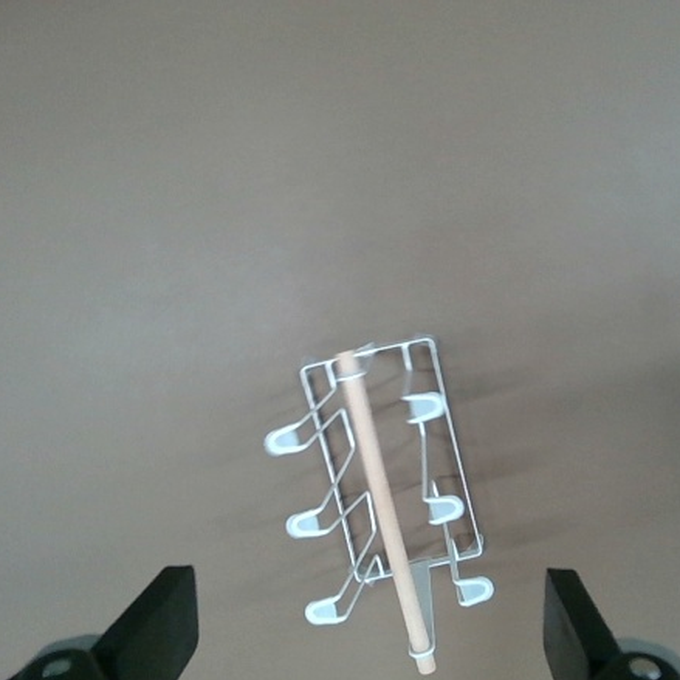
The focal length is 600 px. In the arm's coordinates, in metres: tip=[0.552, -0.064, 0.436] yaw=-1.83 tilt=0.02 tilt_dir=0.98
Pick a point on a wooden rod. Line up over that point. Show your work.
Wooden rod: pixel (357, 395)
Where the gripper would land: (405, 405)
Gap right in the image: about -0.030 m
Gap up in the image: about 0.029 m
Image right, in the arm's axes = (cos(yaw), sin(yaw)) = (cos(-1.83), sin(-1.83)) = (-0.256, -0.967)
Image up, in the arm's axes = (-sin(yaw), cos(yaw)) = (0.967, -0.256)
Move = gap right * image right + gap up * image up = -0.030 * (-0.256, -0.967) + 0.029 * (0.967, -0.256) = (0.036, 0.022) m
Target = tip + move = (0.552, -0.064) + (0.036, 0.022) = (0.588, -0.042) m
Distance to move = sqrt(0.036^2 + 0.022^2) = 0.042 m
Lined up already (within 0.02 m)? 0.042 >= 0.02, so no
